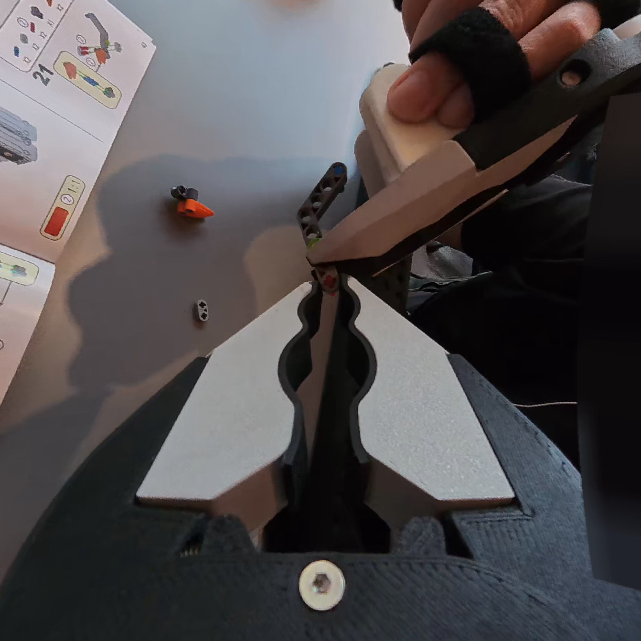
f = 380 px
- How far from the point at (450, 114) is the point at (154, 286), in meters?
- 0.205 m.
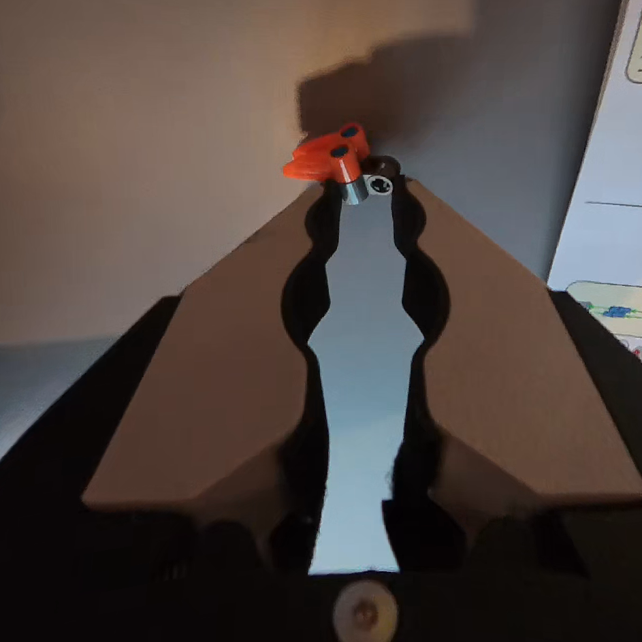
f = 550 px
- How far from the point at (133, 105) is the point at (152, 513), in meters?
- 0.124 m.
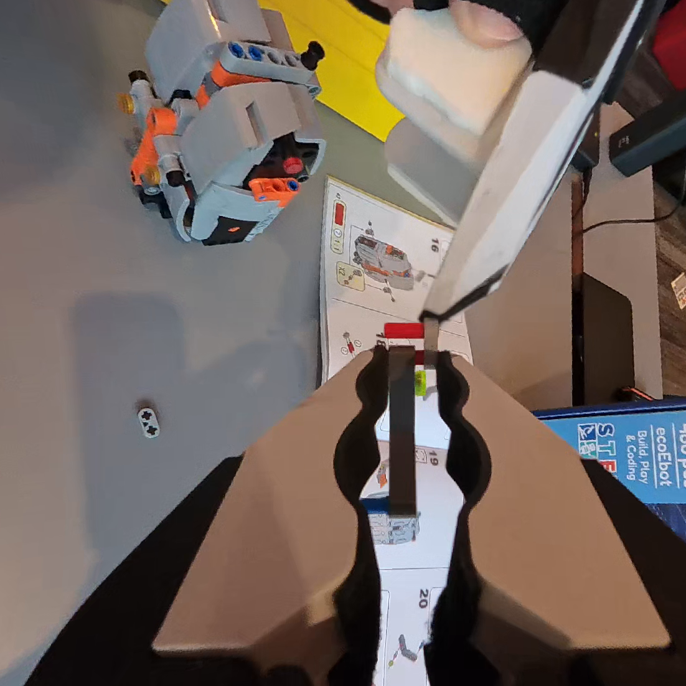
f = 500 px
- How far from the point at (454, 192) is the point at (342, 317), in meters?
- 0.176 m.
